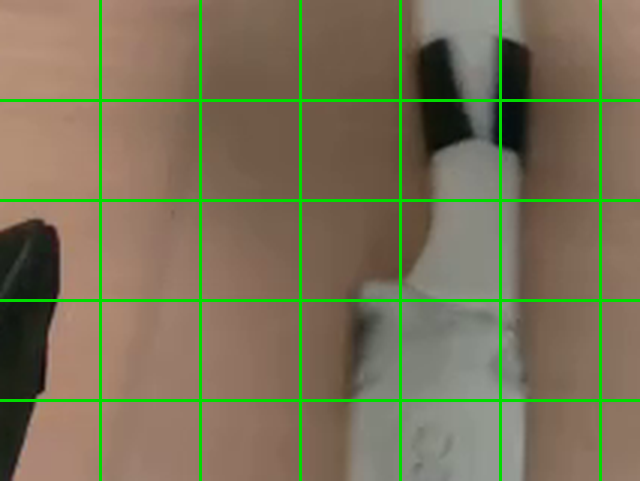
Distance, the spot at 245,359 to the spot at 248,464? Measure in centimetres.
Roughly 2.7 cm.
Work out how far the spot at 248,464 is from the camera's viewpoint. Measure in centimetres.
Roughly 24.5 cm.
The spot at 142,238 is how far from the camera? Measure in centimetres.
Roughly 26.7 cm.
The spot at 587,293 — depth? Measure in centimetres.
Roughly 25.3 cm.
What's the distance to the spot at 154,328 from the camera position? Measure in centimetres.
Roughly 25.9 cm.
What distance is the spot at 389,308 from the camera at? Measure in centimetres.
Roughly 25.0 cm.
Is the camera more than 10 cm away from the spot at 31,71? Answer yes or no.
Yes.
